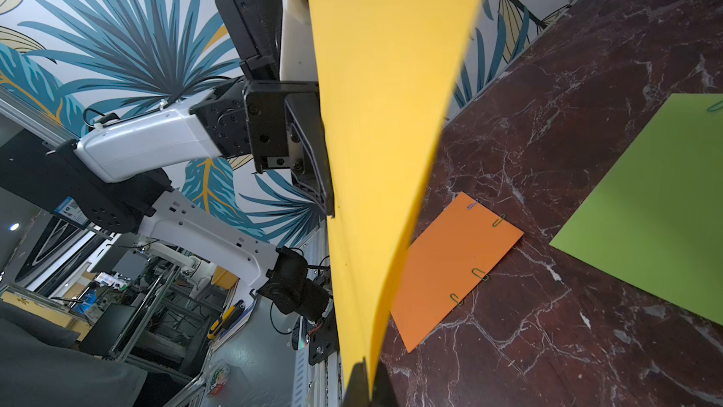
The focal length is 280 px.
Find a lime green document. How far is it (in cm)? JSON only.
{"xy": [678, 210], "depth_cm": 26.3}
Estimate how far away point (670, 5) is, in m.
0.40
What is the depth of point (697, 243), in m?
0.24
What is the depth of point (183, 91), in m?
0.62
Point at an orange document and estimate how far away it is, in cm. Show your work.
Location: (447, 268)
Edges: (393, 318), (494, 213)
Size in pixels = √((494 - 393)² + (318 - 213)²) = 146 px
Real size ≈ 21.1 cm
Distance from the camera = focal length × real size / size in pixels = 280 × 21.1 / 146 = 40.5 cm
